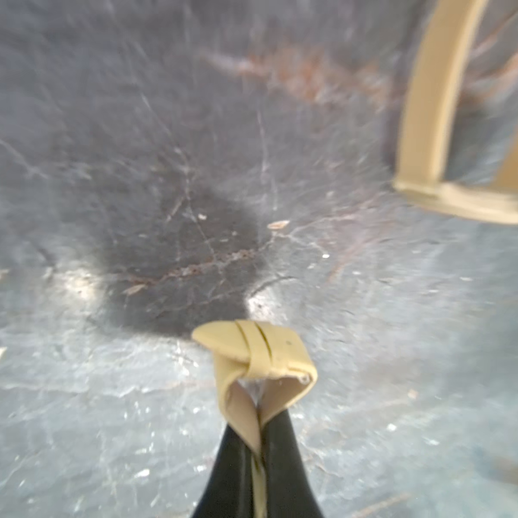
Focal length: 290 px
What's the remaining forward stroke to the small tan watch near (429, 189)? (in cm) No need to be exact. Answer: around 4 centimeters
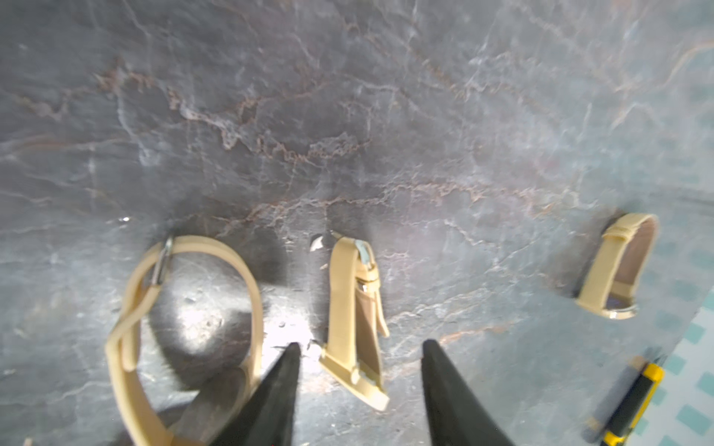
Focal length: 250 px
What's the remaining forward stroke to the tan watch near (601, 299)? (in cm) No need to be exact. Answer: around 9 centimeters
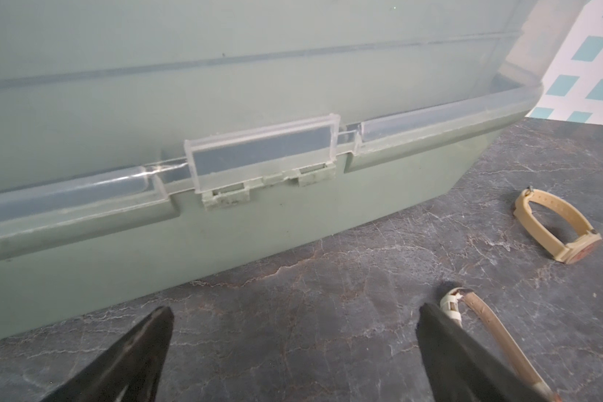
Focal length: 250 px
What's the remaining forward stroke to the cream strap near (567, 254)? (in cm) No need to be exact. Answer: around 10 centimeters
